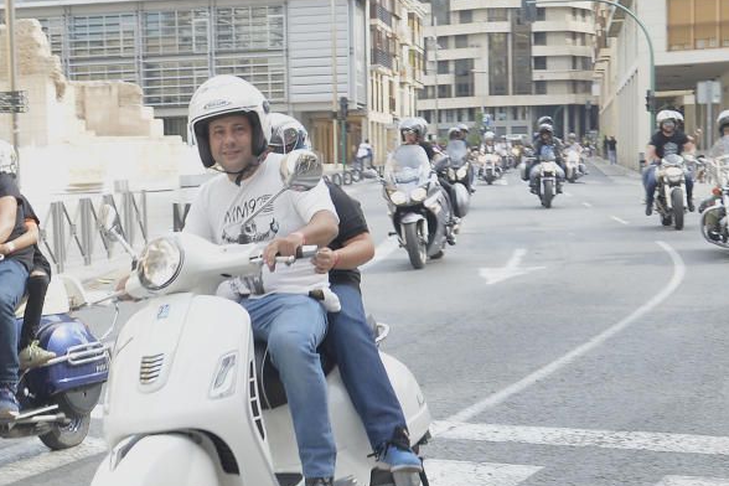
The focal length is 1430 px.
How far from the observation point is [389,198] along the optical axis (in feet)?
55.6

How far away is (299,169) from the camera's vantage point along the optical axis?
4105 mm

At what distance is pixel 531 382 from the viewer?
8652 millimetres

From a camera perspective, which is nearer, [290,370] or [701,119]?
[290,370]

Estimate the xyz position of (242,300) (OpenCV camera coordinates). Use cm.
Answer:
(-39, 18, 449)

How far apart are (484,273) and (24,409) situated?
9.56 m

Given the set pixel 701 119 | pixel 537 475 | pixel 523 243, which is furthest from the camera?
pixel 701 119

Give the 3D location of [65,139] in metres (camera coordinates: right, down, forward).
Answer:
(-10.82, -3.75, 51.21)

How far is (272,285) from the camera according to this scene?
4.50 m

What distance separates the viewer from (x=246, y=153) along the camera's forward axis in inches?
181

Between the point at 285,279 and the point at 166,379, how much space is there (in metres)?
0.73

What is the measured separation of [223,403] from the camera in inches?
153

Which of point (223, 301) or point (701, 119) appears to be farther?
point (701, 119)

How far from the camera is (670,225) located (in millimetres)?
21962

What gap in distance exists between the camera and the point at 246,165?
4625 mm

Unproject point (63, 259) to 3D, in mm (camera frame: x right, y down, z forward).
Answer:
(-4074, 223, 19153)

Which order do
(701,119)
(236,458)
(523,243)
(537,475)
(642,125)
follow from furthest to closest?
1. (701,119)
2. (642,125)
3. (523,243)
4. (537,475)
5. (236,458)

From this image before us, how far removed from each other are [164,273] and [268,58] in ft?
247

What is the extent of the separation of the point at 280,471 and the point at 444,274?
38.0ft

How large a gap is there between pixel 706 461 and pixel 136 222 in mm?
16934

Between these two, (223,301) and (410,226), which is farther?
(410,226)

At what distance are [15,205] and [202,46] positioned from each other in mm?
72686

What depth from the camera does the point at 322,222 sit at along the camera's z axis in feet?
14.8
